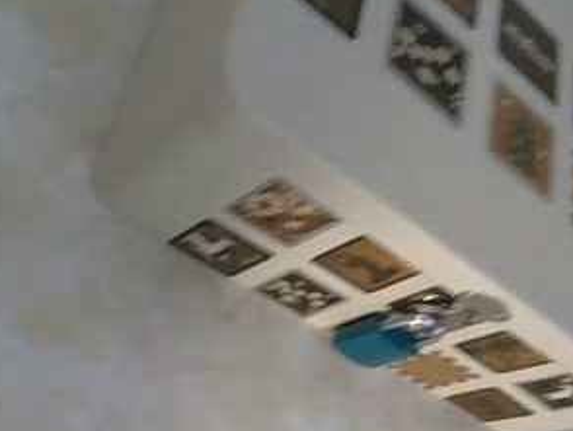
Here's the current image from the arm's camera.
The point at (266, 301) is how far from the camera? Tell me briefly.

About 296 millimeters from the camera.

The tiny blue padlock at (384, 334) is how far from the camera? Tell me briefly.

About 285 millimeters from the camera.

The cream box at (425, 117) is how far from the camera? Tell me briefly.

About 255 millimeters from the camera.

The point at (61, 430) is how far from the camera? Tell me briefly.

About 226 millimeters from the camera.

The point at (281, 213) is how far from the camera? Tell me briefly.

About 243 millimeters from the camera.

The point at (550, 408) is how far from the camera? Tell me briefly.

About 324 millimeters from the camera.

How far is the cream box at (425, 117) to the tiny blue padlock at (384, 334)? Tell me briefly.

It comes to 82 millimeters.

